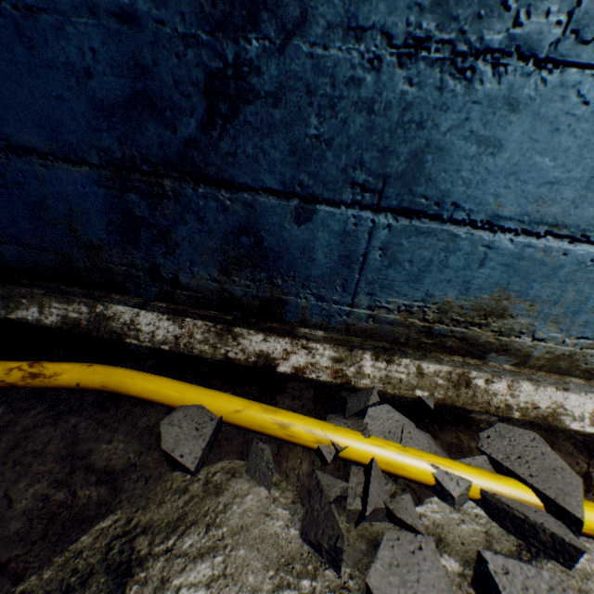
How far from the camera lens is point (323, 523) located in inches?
25.3

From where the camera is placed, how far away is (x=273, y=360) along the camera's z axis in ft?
3.43

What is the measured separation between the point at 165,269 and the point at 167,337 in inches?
10.0

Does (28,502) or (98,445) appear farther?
(98,445)

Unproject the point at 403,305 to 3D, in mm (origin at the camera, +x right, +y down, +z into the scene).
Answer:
(329, 27, 919)

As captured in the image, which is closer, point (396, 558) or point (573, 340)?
point (396, 558)

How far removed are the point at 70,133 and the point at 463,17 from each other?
37.2 inches

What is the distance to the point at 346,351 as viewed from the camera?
1026mm

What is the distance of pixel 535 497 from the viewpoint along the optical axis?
757 mm

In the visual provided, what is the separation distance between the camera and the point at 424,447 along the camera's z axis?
854mm

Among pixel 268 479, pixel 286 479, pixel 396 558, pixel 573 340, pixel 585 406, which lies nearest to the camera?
pixel 396 558

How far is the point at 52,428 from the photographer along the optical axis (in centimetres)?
84

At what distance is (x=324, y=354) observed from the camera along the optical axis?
103cm

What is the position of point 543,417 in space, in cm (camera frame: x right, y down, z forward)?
(81, 39, 97)

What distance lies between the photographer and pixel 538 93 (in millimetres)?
592

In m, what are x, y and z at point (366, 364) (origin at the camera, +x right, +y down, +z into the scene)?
(0.24, 0.23, 1.02)

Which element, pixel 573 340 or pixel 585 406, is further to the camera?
pixel 585 406

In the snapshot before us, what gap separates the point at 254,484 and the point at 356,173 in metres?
0.81

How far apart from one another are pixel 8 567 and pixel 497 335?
1327 mm

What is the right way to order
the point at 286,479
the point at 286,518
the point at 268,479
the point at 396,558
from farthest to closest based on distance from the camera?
1. the point at 286,479
2. the point at 268,479
3. the point at 286,518
4. the point at 396,558

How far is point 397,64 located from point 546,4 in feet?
0.83

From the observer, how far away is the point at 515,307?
861mm

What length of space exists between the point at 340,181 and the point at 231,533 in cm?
83
